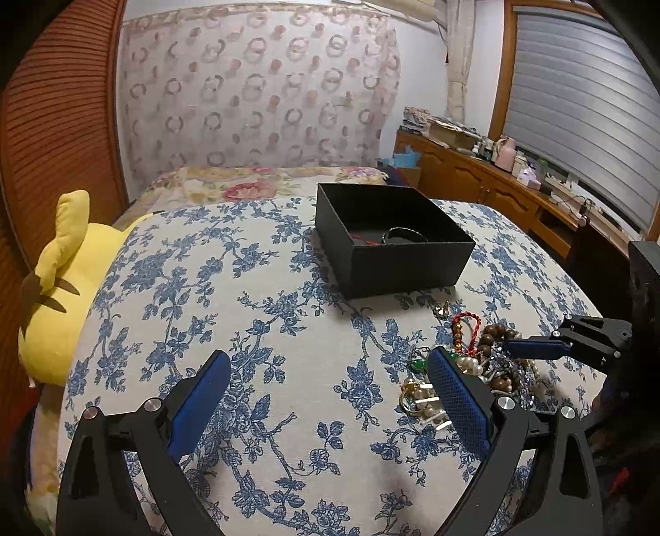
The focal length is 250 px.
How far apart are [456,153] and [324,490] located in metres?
1.890

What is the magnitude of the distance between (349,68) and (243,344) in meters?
2.242

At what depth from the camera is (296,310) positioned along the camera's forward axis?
206 millimetres

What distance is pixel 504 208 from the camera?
1187 mm

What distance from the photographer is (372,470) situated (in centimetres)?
11.6

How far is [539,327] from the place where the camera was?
0.213 m

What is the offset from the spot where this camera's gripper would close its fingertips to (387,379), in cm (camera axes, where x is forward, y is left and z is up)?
(3.6, -4.1, -3.4)

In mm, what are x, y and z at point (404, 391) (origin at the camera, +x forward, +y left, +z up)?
(156, -51, -75)

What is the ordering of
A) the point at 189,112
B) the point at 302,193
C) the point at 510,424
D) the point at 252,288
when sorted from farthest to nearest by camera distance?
the point at 189,112 → the point at 302,193 → the point at 252,288 → the point at 510,424

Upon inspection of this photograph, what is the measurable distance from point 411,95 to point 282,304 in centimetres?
248.8

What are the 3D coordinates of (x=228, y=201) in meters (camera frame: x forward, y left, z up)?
(0.986, 0.430, 0.341)

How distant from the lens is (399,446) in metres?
0.129

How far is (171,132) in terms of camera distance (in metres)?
1.461

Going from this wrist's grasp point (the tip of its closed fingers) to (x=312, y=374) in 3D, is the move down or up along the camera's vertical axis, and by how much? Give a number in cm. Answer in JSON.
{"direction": "down", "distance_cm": 2.9}

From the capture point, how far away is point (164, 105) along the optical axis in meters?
1.285

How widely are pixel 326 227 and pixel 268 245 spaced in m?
0.069

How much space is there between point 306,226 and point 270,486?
0.895ft

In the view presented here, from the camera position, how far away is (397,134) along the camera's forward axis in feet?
6.670

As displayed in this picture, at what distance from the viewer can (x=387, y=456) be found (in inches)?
4.86

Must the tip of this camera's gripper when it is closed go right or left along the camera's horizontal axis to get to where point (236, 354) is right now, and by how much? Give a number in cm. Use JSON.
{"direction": "left", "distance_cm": 6.6}

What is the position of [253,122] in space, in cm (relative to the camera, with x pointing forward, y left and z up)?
(165.7, 60.4, 124.9)

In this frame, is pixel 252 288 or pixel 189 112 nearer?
pixel 252 288

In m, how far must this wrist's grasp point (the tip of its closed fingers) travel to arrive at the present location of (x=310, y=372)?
0.046

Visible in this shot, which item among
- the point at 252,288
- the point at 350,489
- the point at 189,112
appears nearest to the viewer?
the point at 350,489

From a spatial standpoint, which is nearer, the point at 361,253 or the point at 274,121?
the point at 361,253

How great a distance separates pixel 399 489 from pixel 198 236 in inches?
12.28
